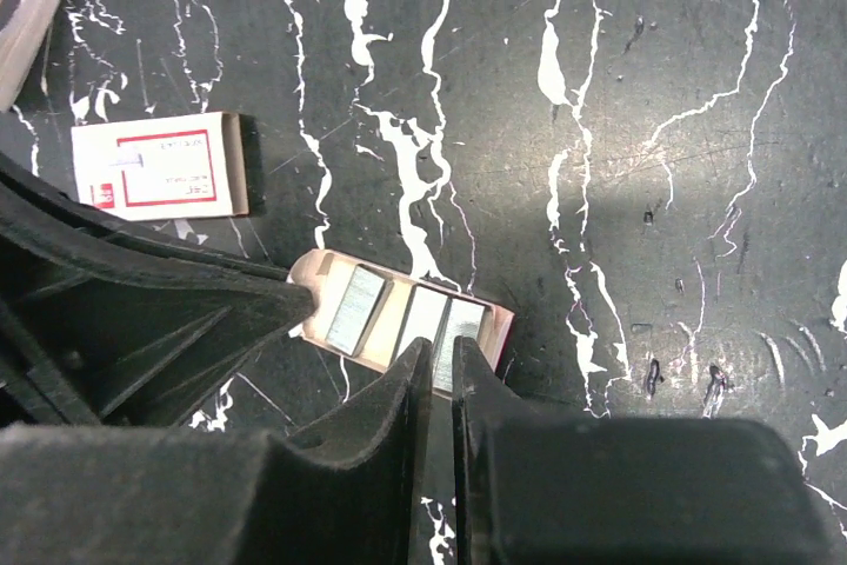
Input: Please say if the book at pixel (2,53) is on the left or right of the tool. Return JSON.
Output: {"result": "left"}
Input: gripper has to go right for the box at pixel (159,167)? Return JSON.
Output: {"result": false}
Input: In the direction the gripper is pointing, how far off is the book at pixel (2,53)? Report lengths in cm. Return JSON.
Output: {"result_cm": 12.0}
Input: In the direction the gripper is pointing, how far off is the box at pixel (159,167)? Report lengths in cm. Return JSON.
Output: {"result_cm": 8.1}
